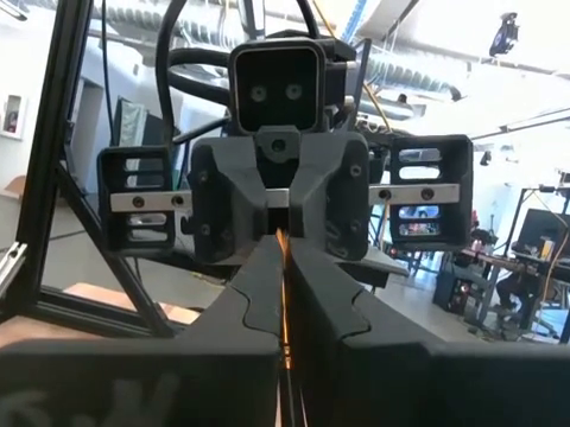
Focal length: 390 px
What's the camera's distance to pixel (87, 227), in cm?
53 cm
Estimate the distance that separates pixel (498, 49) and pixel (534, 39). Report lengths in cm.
33 cm
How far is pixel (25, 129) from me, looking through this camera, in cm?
449 cm
